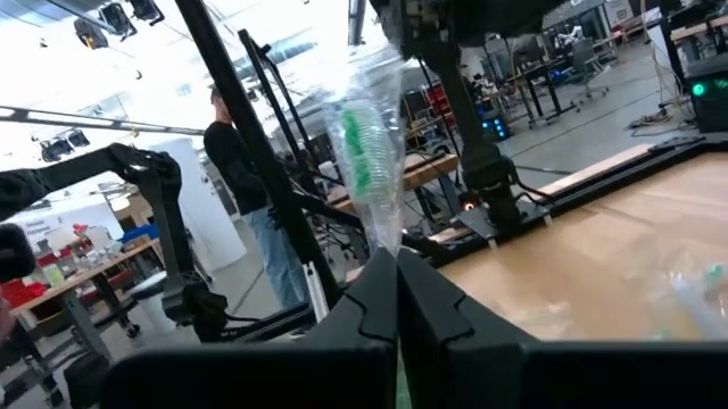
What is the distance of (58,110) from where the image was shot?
11.945 ft

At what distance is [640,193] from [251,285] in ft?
13.709

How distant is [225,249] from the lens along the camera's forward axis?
5392 millimetres

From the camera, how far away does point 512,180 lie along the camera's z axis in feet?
2.212

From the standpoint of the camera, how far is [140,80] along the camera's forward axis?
4.336 m

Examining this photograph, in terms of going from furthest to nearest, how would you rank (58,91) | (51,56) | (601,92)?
(601,92) > (58,91) > (51,56)

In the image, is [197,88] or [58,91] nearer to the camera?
[58,91]

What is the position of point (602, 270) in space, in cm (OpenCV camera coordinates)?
(30.1, 8.7, 46.0)

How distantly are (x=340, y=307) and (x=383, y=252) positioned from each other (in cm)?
3.2

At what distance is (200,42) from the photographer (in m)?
0.610

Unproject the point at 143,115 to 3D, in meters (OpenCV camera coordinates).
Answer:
(-2.729, -1.085, 4.582)

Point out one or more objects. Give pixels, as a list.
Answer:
- clear wrapper (370, 141)

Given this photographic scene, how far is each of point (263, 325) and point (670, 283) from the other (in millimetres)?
643

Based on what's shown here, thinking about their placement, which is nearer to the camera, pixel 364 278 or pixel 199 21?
pixel 364 278

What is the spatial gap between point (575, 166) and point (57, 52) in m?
4.948

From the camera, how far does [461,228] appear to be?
0.798 meters

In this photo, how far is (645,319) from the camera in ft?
1.170

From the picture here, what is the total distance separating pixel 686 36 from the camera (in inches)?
124.03
